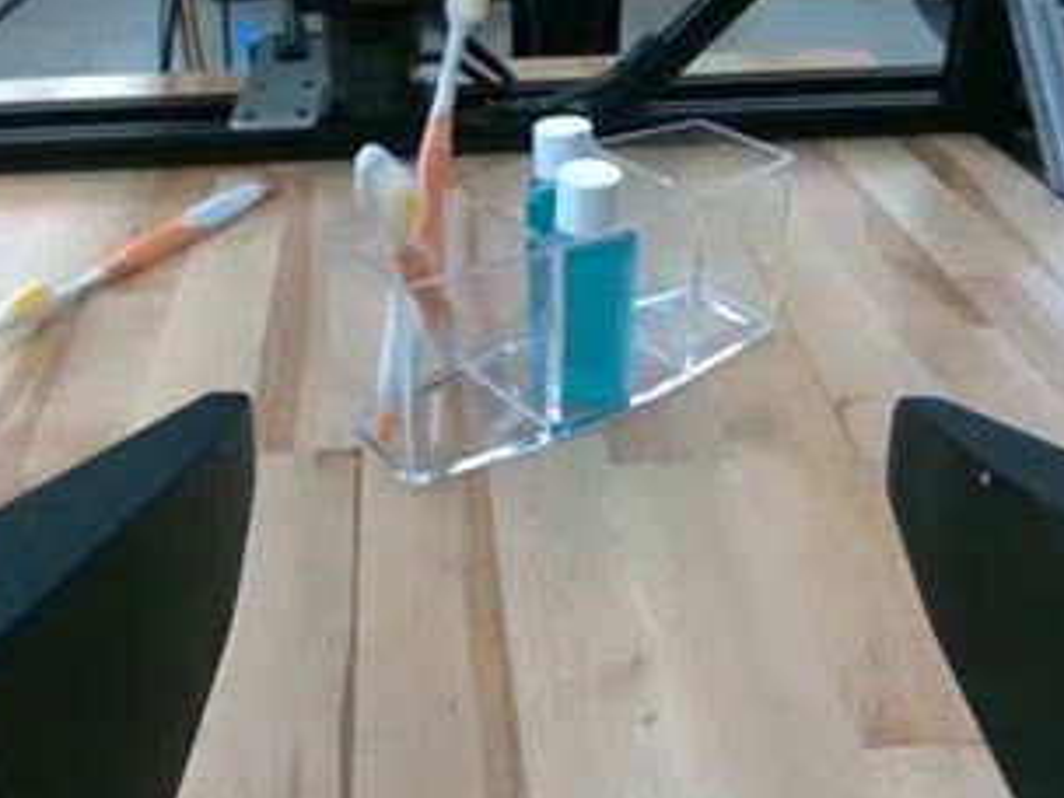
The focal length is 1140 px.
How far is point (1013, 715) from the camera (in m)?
0.087
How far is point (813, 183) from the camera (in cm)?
61.2
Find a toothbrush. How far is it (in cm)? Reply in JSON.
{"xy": [225, 208], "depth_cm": 58.0}
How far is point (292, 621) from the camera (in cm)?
33.0
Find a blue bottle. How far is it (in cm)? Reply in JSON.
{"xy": [589, 180], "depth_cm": 39.5}
